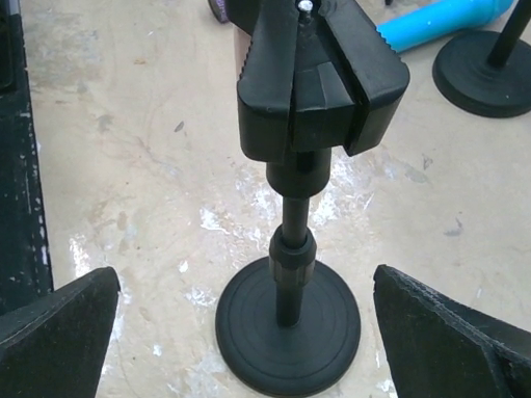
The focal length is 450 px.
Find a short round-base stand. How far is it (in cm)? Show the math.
Pixel: (289, 361)
Edge pixels: (215, 323), (360, 334)
Size in the image = sqrt((360 - 215)**2 + (334 - 323)**2) = 145 px
Real size ~ 10.8 cm
Depth = focal length * real size / size in the image = 450 * 10.8 / 145 = 33.5 cm
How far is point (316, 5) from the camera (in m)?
0.110
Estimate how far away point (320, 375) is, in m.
0.319
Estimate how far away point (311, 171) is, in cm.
15.3
